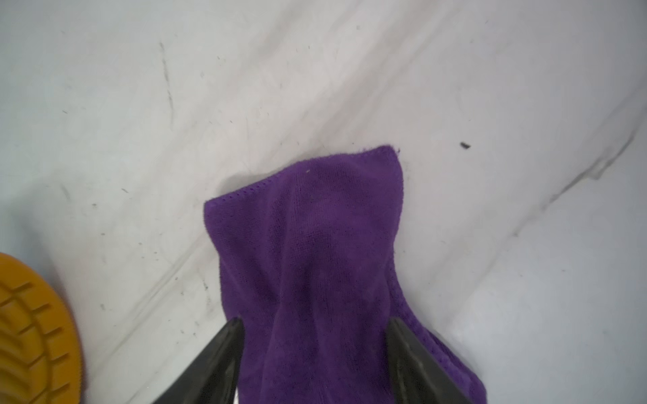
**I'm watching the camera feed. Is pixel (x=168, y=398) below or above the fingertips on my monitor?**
below

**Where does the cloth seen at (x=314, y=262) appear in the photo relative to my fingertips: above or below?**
above

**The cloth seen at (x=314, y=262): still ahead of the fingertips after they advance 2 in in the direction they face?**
no

